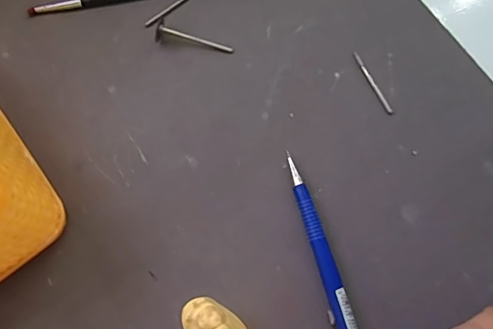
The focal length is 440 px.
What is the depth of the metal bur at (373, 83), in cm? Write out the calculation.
Opposite edges: (353, 53), (392, 115)
Actual size ≈ 4.1 cm
Size in pixels = √((392 − 353)² + (115 − 53)²) = 73 px
Distance = focal length × actual size / size in pixels = 440 × 4.1 / 73 = 24.7 cm
